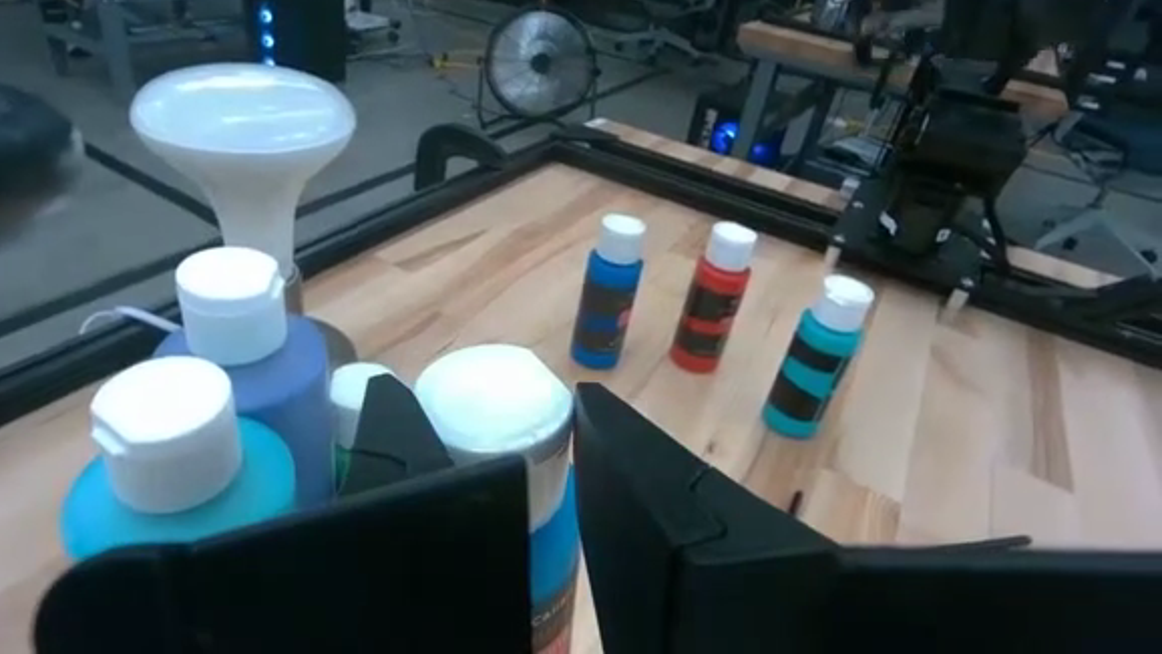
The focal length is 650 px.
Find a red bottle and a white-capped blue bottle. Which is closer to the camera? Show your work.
Red bottle: at (722, 278), depth ≈ 39.9 cm
White-capped blue bottle: at (258, 341), depth ≈ 18.0 cm
Depths: 18.0 < 39.9
Closer: white-capped blue bottle
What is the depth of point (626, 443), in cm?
8.3
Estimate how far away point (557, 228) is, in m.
0.595
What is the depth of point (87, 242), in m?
2.082
